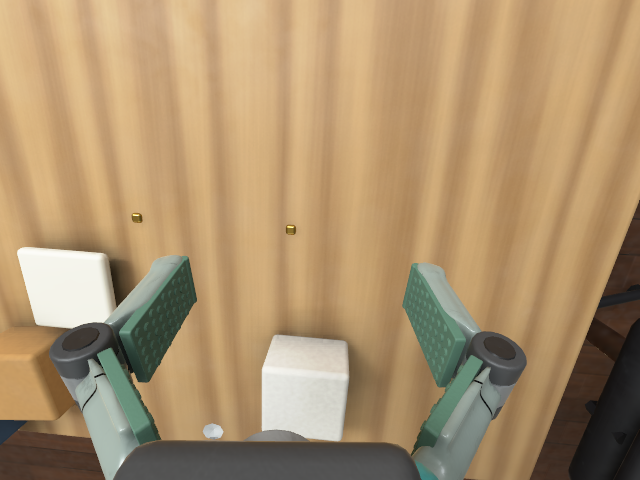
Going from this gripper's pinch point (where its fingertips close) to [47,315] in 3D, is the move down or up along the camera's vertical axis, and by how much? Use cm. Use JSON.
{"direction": "down", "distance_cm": 5.7}

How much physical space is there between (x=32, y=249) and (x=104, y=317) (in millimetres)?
90

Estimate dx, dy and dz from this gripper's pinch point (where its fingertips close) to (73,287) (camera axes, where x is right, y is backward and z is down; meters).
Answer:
(-0.229, -0.150, 0.027)

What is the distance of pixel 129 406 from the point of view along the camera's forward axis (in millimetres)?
69

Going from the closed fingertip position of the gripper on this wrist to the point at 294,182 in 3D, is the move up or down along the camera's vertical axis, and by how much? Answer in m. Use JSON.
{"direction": "up", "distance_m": 0.070}

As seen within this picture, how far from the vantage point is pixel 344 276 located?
0.957 feet

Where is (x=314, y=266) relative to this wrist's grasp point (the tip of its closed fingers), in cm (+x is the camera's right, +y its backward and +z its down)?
(0.3, -15.6, 0.8)

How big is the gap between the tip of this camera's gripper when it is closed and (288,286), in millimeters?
168

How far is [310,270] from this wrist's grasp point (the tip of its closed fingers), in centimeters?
15.8

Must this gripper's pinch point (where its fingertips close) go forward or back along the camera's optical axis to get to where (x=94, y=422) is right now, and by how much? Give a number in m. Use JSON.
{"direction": "back", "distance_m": 0.062}

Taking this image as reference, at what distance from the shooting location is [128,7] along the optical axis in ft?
0.767

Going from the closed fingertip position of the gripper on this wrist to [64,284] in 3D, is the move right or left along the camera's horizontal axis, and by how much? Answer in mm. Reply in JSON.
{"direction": "left", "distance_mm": 238}

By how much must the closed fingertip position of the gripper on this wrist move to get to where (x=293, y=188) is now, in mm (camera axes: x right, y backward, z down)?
(-16, -134, -65)

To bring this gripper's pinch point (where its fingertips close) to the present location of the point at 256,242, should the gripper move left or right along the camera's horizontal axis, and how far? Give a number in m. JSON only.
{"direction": "left", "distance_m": 0.053}

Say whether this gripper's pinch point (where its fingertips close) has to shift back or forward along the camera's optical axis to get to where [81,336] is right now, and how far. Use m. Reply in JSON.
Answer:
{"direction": "back", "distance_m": 0.050}

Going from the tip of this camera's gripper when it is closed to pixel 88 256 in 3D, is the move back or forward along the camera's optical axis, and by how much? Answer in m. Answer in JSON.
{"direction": "forward", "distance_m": 0.141}

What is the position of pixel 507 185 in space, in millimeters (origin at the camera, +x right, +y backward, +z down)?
(163, -257, -47)

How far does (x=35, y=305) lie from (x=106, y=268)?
89 mm

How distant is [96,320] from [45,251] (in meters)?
0.080

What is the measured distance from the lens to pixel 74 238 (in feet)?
0.975
